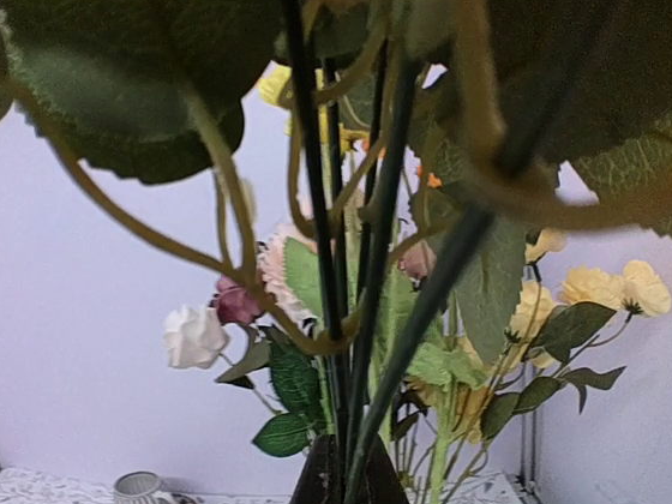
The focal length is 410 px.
Is it the surface at (436, 375) or the surface at (268, 229) that's farther from the camera?
the surface at (268, 229)

Could you estimate how far the surface at (96, 462) is from the camera?
67.0 centimetres

Compute the depth of the surface at (222, 340) in camera coordinates.
24.9 centimetres

